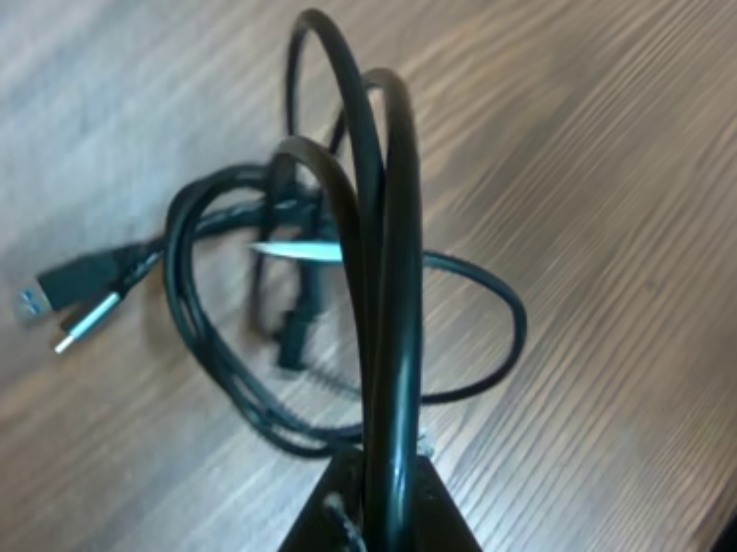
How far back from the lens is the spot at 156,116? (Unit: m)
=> 0.29
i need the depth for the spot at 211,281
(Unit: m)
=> 0.30
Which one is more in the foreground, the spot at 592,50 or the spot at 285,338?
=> spot at 285,338
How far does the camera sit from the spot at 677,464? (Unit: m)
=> 0.40
